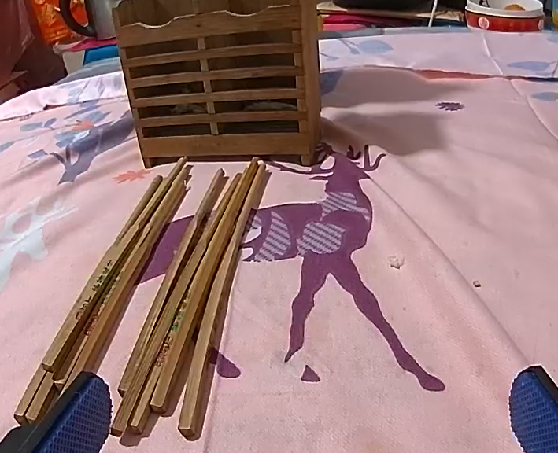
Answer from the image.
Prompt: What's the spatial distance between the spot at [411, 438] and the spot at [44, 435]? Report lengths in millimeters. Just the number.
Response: 129

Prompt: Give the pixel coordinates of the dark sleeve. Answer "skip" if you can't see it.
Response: skip

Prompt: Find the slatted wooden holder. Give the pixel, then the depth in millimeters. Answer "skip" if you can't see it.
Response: [225, 80], 342 mm

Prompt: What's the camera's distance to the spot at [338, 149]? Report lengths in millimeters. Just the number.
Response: 373

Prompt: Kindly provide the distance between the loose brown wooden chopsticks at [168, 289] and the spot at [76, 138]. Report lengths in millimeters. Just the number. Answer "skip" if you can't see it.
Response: 276

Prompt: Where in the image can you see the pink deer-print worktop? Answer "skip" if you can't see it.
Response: [469, 285]

